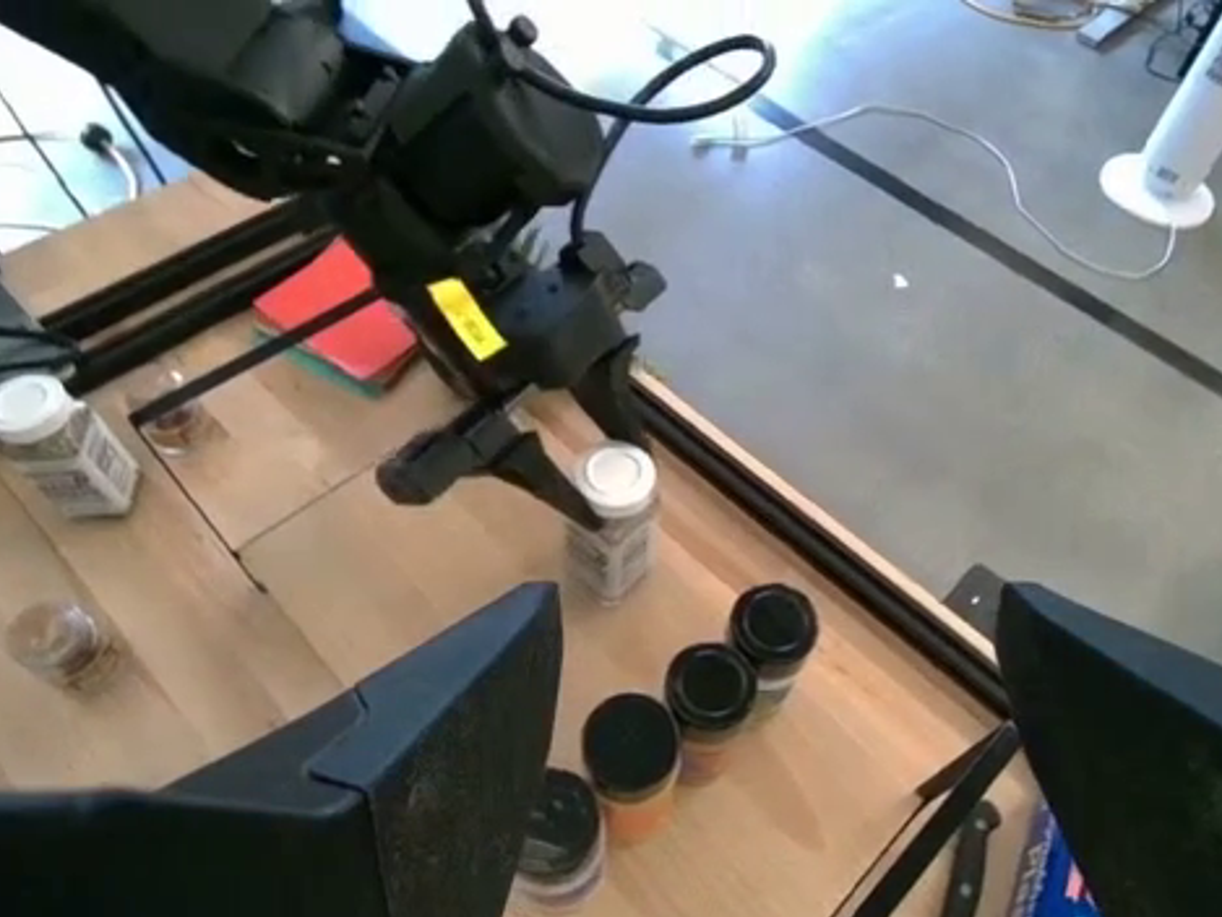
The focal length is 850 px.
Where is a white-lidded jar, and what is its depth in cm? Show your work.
Position in the image: (58, 444)
Edges: (31, 477), (96, 413)
Size in pixels = sqrt((96 - 31)**2 + (477 - 413)**2) = 91 px
True size ~ 5.4 cm
Distance = focal length * true size / size in pixels = 850 * 5.4 / 91 = 50.4 cm
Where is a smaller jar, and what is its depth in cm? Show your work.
Position in the image: (707, 678)
Edges: (673, 713), (749, 713)
Size in pixels = 749 - 673 = 76 px
True size ~ 3.5 cm
Distance = focal length * true size / size in pixels = 850 * 3.5 / 76 = 39.1 cm
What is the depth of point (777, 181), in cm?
216.5
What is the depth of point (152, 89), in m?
0.334
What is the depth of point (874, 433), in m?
1.713
